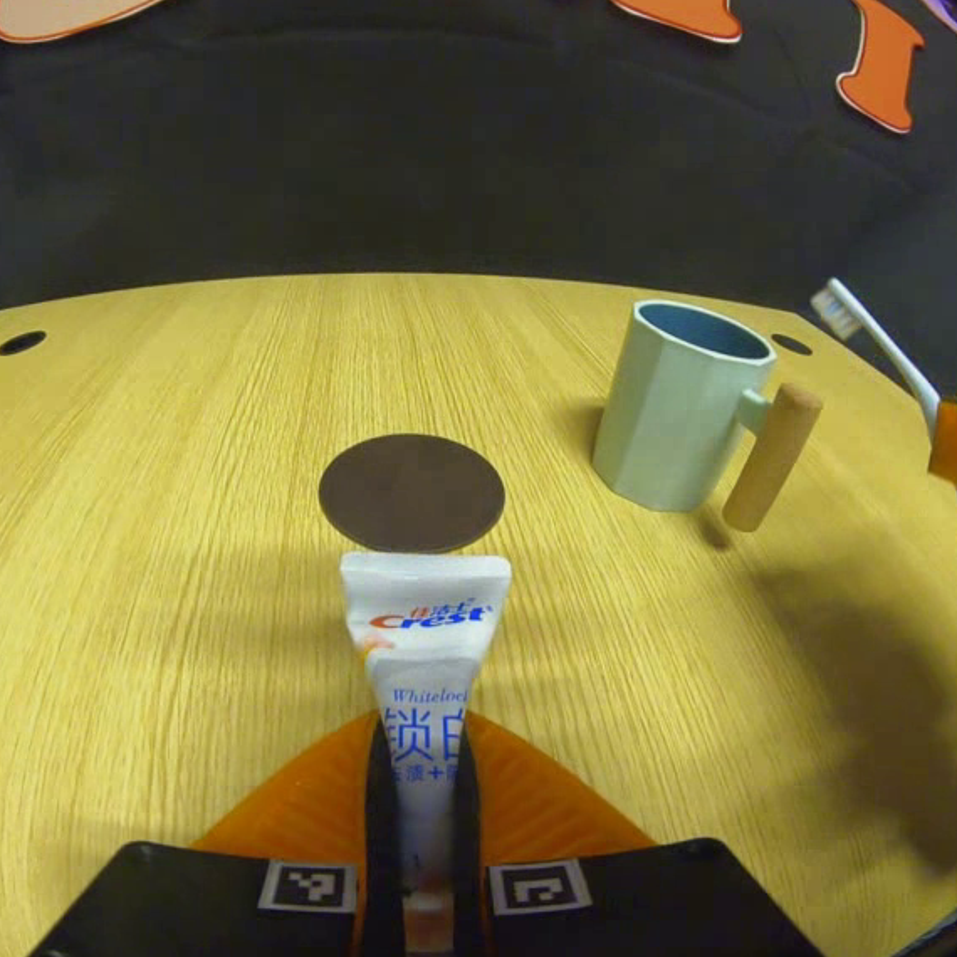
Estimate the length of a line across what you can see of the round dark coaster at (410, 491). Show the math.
Actual span ≈ 8.9 cm
Edge pixels: (319, 493), (504, 493)
Span in pixels = 504 − 319 = 185 px
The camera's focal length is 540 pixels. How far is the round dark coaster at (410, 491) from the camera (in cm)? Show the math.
Distance from the camera = focal length × actual span ÷ span in pixels = 540 × 8.9 ÷ 185 = 26.0 cm
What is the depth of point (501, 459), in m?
0.283
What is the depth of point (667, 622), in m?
0.201
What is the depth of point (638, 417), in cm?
24.0
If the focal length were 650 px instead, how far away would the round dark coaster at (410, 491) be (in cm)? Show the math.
Distance from the camera = focal length × actual span ÷ span in pixels = 650 × 8.9 ÷ 185 = 31.3 cm
